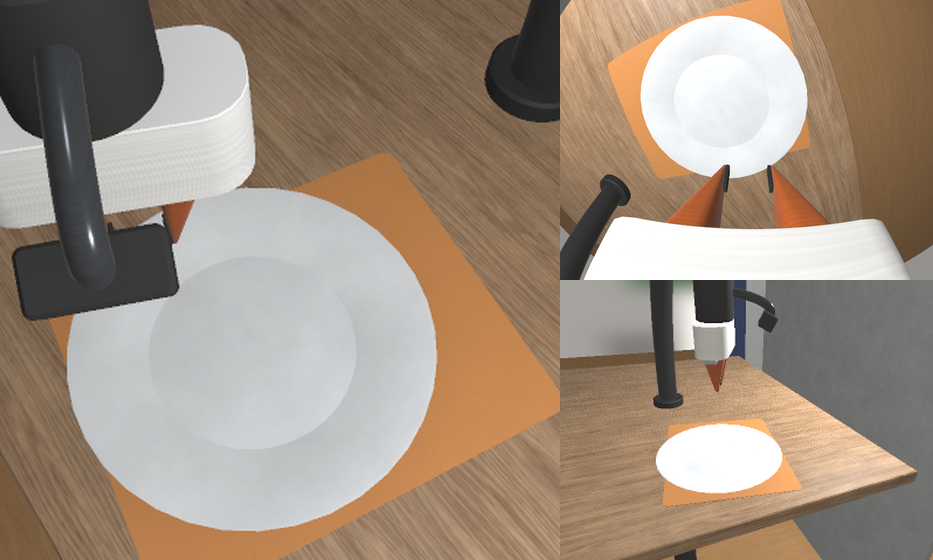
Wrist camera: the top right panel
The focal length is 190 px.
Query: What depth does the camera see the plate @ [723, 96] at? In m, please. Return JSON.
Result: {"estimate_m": 0.28}
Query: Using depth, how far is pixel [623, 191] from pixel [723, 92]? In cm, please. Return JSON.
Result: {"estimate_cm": 34}
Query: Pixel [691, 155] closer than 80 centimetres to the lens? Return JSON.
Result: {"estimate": true}
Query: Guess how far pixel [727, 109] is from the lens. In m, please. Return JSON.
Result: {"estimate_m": 0.29}
